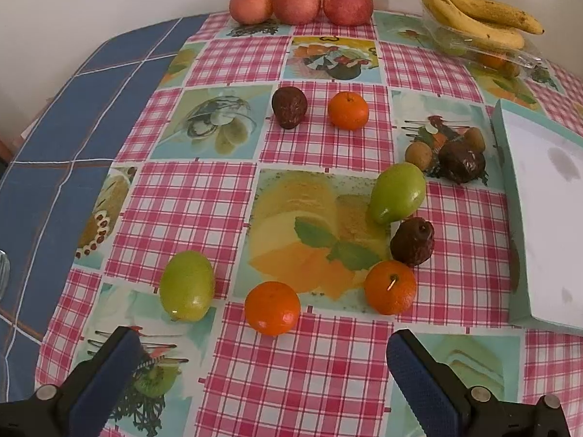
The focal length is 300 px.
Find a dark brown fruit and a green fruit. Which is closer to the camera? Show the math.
Dark brown fruit: at (412, 241), depth ≈ 16.5 cm
Green fruit: at (186, 285), depth ≈ 18.9 cm
Compare the depths: 16.5 < 18.9
Closer to the camera: dark brown fruit
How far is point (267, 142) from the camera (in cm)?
26.9
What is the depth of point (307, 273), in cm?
21.3
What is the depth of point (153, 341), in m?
0.208
